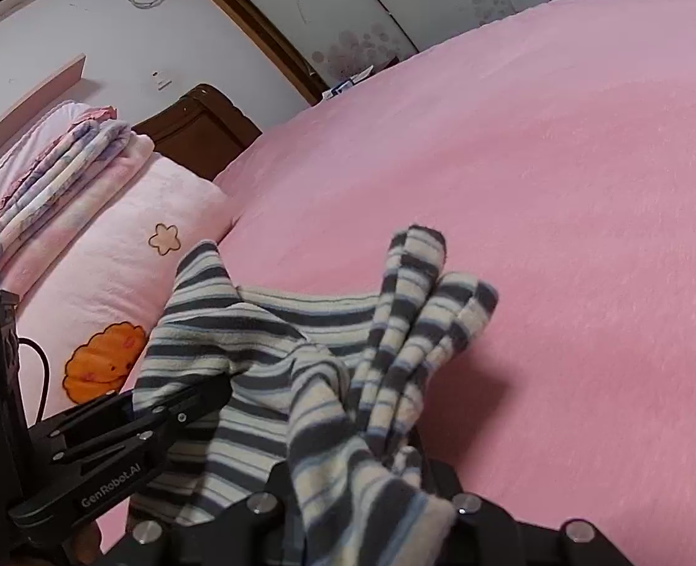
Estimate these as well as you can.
From this vantage point, how far off is the dark headboard near [199, 124]? In m, please. Just the number.
1.360
What's the camera depth reading for the striped garment near [410, 323]? In m, please. Just the number.
0.112
What's the z-distance of the point at [338, 87] from the camera? In m, please. Just the number.
1.526
Is the point at [580, 470] less than 0.08 m from the camera?
No.
the depth at the point at [482, 32]? In m, please. Just the number.
0.774
Give an estimate of the distance between the striped garment near [410, 323] and the point at [196, 85]. In m, please. Just the number.
1.837
What's the range from the camera to the point at [556, 229]? In m, please. Just the number.
0.193
Need depth of the point at [221, 117] from the camera. In m, please. Just the number.
1.427
